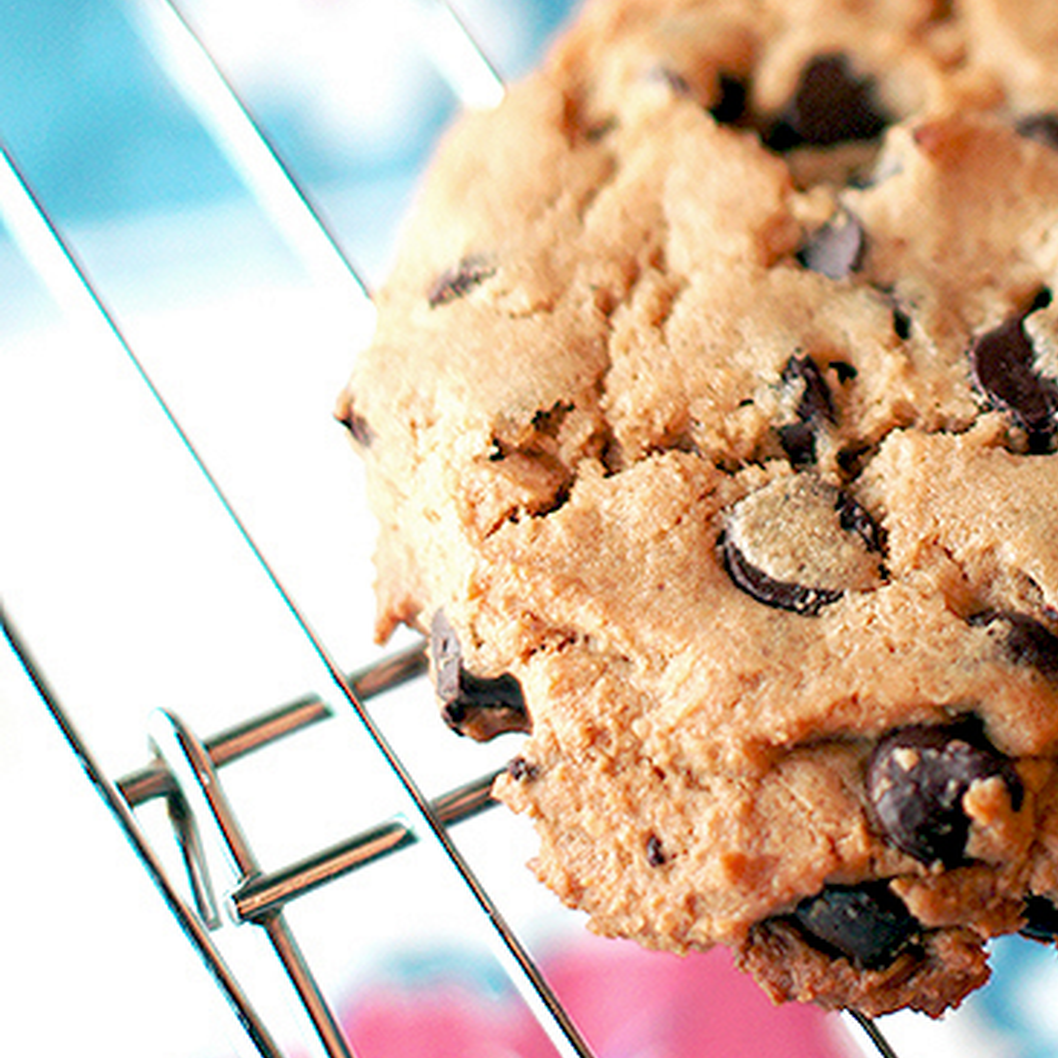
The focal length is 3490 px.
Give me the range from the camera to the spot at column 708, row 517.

23.1 cm

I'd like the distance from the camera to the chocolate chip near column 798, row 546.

22.9 cm

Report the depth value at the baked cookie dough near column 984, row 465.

23.3 cm

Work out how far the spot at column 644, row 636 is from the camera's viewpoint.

22.5 cm

